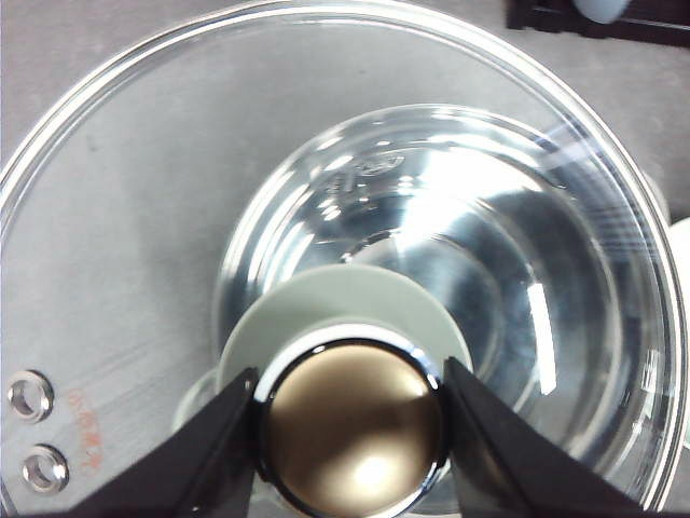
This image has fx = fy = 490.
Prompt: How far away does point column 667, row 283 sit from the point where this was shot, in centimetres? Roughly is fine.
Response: 17cm

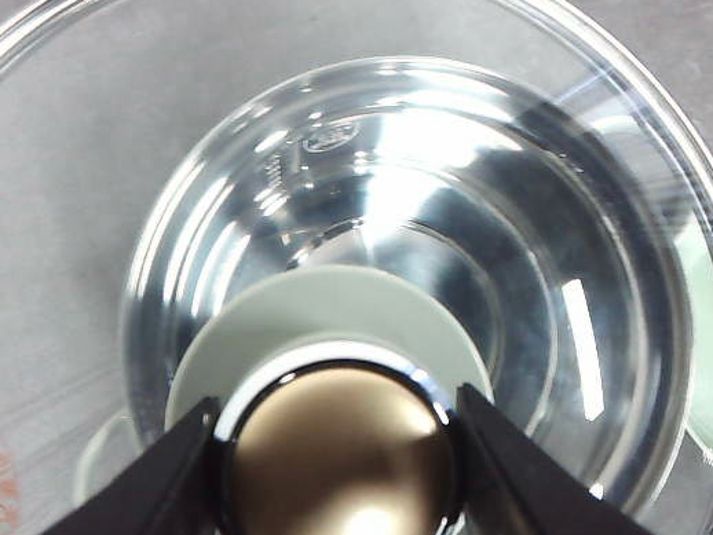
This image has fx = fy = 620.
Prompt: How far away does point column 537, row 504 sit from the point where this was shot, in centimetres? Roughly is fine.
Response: 8cm

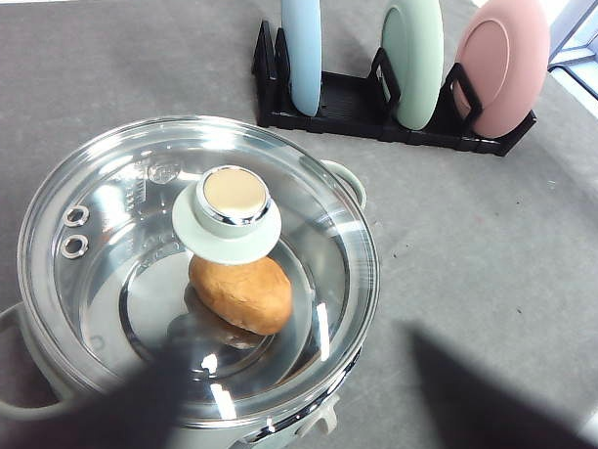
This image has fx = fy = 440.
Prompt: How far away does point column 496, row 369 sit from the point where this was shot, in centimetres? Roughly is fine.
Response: 49cm

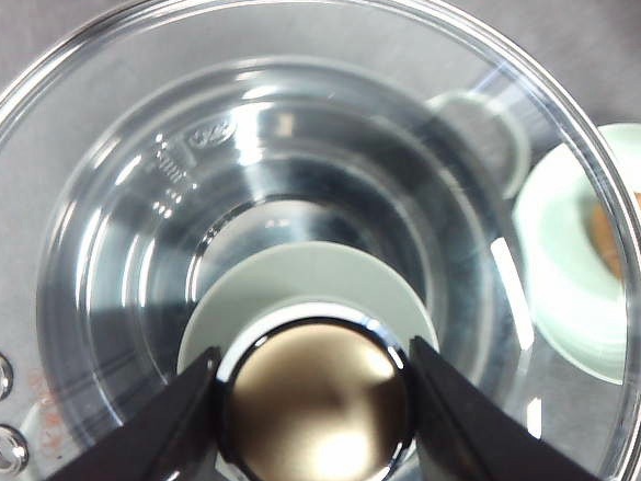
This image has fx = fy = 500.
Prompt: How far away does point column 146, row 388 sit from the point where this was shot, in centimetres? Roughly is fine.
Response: 27cm

